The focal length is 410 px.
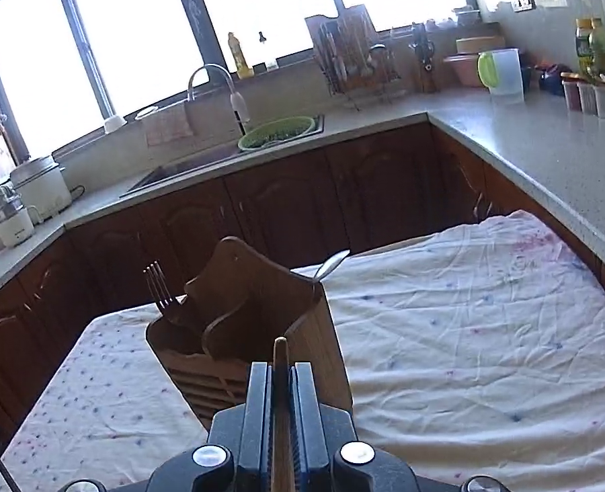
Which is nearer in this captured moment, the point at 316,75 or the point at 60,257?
the point at 60,257

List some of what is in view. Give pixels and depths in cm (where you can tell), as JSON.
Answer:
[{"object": "fork", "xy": [160, 287], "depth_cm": 36.4}, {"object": "wooden chopstick", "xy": [281, 478]}]

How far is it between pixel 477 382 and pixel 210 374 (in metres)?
0.24

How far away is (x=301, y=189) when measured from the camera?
1.38m

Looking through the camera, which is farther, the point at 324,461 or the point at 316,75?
the point at 316,75

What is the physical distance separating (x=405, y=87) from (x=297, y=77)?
47.0 cm

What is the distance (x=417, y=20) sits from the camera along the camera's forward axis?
1.67 metres

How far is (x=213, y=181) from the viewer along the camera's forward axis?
1.38 metres

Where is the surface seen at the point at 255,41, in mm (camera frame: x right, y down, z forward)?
(-200, -940, 1727)

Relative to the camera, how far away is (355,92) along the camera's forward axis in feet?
5.24

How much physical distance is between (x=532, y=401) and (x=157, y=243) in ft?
4.64

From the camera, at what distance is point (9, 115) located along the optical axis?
77.05 inches

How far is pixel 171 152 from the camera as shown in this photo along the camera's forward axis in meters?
1.88

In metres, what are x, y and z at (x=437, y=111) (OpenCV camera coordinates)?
(0.419, -0.416, 1.183)

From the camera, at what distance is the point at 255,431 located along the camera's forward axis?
0.286 ft

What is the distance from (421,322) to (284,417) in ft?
1.18

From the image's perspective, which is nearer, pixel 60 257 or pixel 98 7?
pixel 60 257

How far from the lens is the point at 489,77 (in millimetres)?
1042
